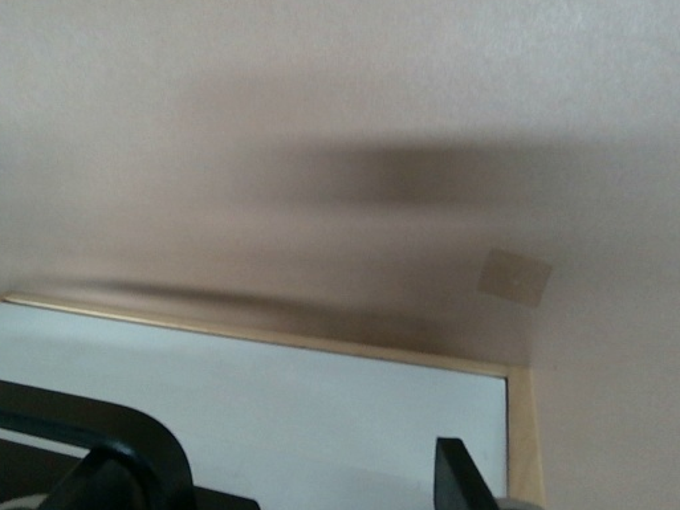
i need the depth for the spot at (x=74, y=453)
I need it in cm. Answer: I'd estimate 18.2 centimetres.
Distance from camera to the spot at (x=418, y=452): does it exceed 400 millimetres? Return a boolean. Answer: False
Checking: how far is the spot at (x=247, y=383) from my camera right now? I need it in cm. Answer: The spot at (x=247, y=383) sits about 24.1 centimetres away.
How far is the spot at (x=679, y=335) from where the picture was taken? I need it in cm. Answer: Roughly 23.0 centimetres.
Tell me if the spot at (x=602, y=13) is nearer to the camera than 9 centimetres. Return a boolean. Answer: False
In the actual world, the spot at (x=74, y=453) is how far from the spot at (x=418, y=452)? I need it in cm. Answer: About 12.9 centimetres.
